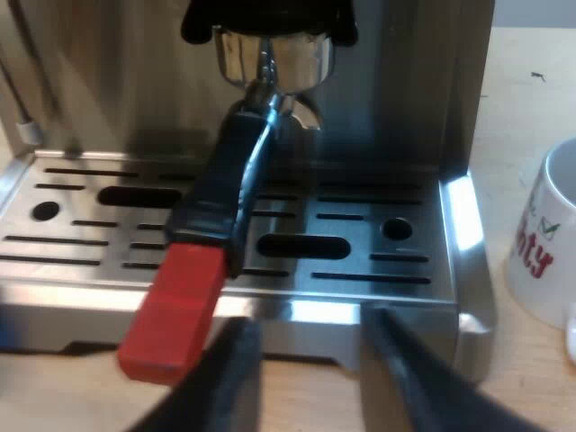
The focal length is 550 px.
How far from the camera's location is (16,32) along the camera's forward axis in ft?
1.079

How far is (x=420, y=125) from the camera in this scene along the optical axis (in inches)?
13.84

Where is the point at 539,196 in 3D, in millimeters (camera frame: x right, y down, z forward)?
(139, -17, 317)

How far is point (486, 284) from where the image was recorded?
0.309 metres

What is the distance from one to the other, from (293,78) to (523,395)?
222 mm

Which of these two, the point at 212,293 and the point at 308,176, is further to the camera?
the point at 308,176

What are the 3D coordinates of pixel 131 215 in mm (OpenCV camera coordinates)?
(-104, -7, 349)

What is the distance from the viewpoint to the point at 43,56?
34.0 cm

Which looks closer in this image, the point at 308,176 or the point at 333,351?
the point at 333,351

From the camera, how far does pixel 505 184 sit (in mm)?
442

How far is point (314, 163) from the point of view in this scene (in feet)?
1.235

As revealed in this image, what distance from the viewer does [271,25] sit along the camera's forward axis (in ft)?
0.800

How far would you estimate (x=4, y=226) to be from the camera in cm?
34.4

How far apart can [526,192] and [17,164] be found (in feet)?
1.247

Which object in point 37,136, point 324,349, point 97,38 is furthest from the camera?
point 37,136

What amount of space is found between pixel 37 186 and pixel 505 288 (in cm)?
32.1

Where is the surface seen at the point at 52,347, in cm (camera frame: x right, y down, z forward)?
(-14.4, 7.2, 32.7)

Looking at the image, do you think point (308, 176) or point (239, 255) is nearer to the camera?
point (239, 255)

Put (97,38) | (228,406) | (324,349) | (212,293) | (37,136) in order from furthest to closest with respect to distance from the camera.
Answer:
(37,136), (97,38), (324,349), (212,293), (228,406)

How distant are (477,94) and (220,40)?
0.544 ft

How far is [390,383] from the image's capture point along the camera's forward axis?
0.084 m

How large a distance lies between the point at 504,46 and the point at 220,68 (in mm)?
434

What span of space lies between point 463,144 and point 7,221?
293 mm
